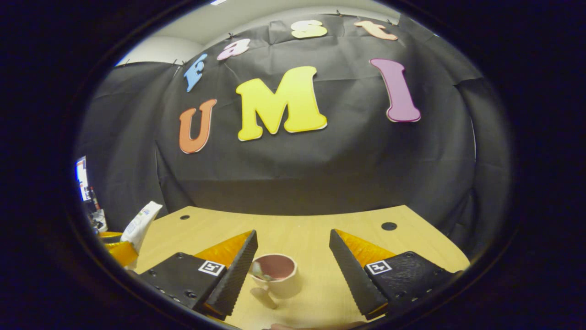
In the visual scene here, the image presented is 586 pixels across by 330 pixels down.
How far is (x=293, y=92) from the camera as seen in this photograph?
486mm

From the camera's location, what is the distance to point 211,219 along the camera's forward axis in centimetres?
53.7

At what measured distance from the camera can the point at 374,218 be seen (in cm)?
43.5

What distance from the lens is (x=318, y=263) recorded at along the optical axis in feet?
0.906

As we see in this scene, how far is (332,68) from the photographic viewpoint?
17.03 inches

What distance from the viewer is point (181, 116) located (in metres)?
0.633

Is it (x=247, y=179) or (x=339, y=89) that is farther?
(x=247, y=179)

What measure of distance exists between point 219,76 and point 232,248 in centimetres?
86.6

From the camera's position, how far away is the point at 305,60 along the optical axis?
1.499ft

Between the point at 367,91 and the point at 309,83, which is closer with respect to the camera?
the point at 367,91

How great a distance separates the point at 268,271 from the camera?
8.71 inches

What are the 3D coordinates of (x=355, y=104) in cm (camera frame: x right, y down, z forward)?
(20.8, -25.0, 42.4)

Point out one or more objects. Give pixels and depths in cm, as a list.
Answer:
- cup (278,274): 22.4 cm

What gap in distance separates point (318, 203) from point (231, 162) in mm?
393

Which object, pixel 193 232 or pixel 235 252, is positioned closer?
pixel 235 252

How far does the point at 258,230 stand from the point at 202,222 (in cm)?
27.7

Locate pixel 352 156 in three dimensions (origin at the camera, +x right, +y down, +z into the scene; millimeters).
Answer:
(191, -45, 461)

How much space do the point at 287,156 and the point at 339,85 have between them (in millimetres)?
355
